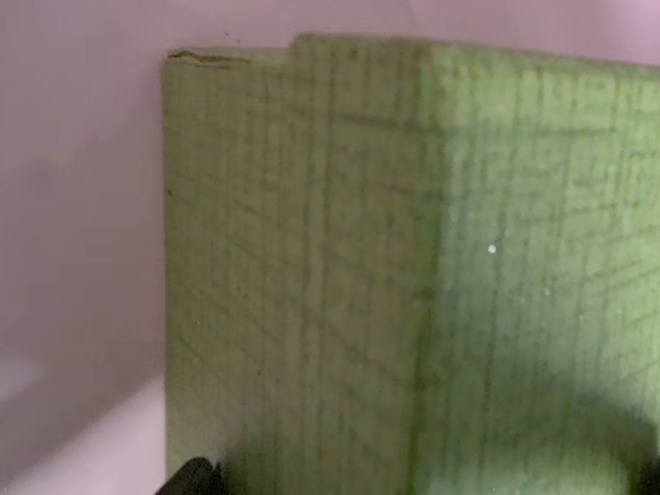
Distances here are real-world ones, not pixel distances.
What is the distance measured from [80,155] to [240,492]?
2.28 inches

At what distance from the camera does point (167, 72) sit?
0.10 metres

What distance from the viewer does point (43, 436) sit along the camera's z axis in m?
0.12

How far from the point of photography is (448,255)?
5.4 centimetres

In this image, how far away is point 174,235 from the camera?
0.11 meters

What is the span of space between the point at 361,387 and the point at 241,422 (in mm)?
34

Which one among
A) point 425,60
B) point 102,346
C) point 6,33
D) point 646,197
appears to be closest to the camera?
point 425,60

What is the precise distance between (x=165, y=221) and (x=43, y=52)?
33mm

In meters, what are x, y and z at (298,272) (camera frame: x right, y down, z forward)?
(-0.003, 0.002, 0.072)

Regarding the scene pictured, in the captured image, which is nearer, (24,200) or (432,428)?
(432,428)

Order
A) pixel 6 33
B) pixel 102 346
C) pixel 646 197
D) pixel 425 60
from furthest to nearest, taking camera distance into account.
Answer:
1. pixel 102 346
2. pixel 6 33
3. pixel 646 197
4. pixel 425 60

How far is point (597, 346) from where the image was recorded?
7.2cm

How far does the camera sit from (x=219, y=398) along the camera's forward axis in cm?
9.9

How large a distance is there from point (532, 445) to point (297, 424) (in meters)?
0.03

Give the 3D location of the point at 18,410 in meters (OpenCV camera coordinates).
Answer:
(-0.051, 0.025, 0.114)

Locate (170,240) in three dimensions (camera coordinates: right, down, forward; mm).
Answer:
(-28, -2, 114)

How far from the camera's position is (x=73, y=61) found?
10.2 cm

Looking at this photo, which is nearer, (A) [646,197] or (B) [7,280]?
(A) [646,197]

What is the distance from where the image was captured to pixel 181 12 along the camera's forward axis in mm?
108

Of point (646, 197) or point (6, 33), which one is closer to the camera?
point (646, 197)

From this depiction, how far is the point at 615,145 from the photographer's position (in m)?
0.07

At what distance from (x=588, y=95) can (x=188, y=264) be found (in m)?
0.07

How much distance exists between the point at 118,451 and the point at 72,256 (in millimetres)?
38
